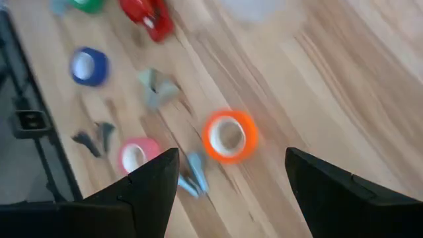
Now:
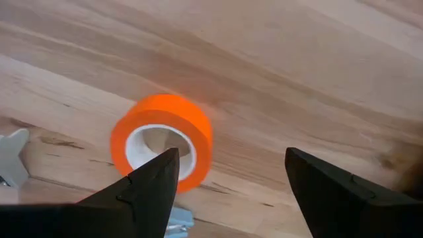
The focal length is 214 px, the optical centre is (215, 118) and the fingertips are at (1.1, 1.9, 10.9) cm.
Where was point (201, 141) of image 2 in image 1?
[250, 136]
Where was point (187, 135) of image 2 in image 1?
[244, 130]
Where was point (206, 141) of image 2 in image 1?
[252, 137]
